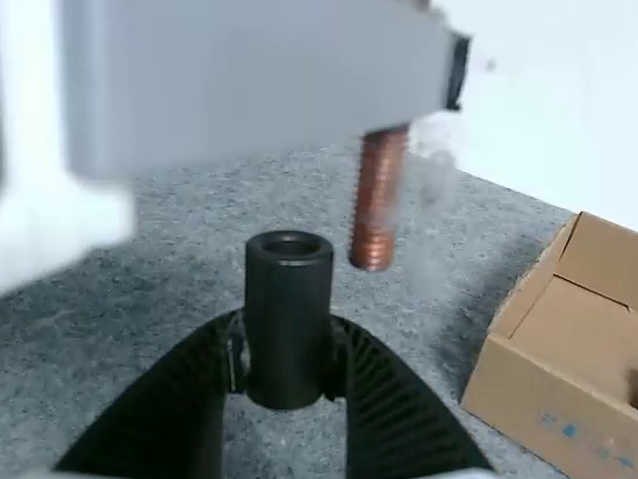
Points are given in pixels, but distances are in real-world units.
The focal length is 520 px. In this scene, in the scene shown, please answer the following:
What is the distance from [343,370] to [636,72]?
14.72 inches

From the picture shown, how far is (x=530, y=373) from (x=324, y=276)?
157mm

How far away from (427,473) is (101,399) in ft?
0.664

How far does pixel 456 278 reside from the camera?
34.6 cm

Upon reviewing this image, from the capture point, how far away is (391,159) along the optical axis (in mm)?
96

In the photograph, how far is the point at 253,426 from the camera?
0.783 ft

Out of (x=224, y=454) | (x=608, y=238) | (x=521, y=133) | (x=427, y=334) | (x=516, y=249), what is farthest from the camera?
(x=521, y=133)

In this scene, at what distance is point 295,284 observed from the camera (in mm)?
101

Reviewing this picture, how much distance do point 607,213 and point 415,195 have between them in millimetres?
154

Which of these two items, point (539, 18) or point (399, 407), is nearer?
point (399, 407)

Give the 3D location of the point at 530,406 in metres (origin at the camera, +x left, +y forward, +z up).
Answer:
(-0.092, 0.232, -0.072)

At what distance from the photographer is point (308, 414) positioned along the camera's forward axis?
0.247 meters

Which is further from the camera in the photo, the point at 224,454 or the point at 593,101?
the point at 593,101

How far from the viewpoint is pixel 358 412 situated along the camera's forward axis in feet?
0.313

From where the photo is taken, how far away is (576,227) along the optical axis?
0.335 m

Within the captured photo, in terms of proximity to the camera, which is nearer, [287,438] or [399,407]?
[399,407]

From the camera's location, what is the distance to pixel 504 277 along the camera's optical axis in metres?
0.354

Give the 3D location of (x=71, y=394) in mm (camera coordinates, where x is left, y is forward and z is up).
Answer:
(113, 242, -71)

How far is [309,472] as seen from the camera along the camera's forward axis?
0.223m

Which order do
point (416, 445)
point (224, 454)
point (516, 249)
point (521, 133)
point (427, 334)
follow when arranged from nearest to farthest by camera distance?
point (416, 445)
point (224, 454)
point (427, 334)
point (516, 249)
point (521, 133)

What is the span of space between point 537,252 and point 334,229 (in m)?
0.148

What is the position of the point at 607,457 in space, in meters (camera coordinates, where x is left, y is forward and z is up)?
(-0.118, 0.218, -0.089)

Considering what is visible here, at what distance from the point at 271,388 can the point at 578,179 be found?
0.395 meters
